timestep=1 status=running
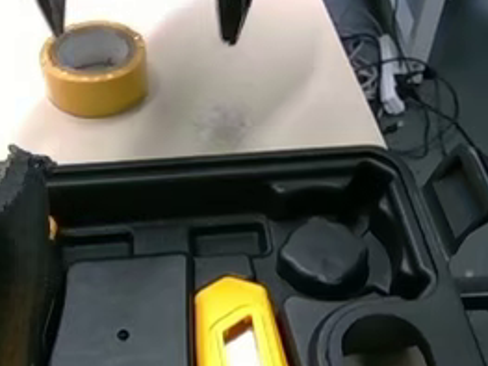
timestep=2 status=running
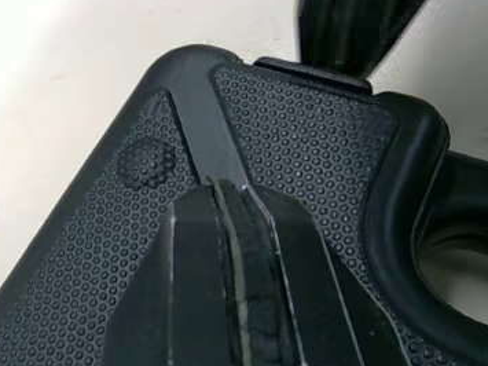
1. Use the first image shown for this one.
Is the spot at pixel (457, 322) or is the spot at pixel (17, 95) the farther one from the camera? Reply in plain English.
The spot at pixel (17, 95) is more distant.
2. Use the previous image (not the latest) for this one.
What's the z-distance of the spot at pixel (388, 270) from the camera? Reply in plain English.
Approximately 26.8 cm.
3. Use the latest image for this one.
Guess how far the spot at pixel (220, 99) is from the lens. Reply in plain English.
Depth: 11.4 cm.
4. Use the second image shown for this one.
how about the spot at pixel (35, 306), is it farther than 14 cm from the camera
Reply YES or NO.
NO
